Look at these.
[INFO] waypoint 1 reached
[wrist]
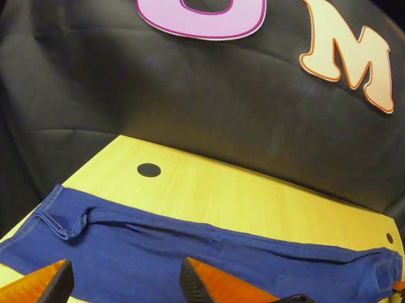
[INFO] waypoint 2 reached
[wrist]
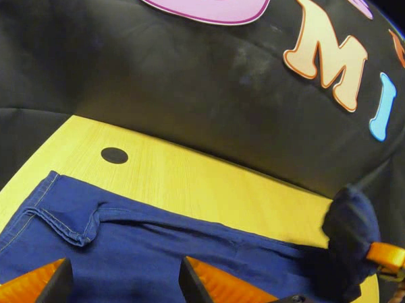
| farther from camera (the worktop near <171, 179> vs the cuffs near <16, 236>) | the worktop |
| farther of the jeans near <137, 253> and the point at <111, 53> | the point at <111, 53> |
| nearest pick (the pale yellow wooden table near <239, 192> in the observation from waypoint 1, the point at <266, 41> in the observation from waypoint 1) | the point at <266, 41> in the observation from waypoint 1 |
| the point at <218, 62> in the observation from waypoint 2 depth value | 43.2 cm |
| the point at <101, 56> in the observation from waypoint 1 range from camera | 45.0 cm |
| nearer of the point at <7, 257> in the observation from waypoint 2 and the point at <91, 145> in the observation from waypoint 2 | the point at <7, 257> in the observation from waypoint 2 |
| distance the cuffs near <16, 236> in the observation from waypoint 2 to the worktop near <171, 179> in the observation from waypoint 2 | 30.5 cm |
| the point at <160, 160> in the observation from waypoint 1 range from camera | 54.0 cm |
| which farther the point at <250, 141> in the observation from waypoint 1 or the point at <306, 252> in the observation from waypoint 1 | the point at <250, 141> in the observation from waypoint 1 |
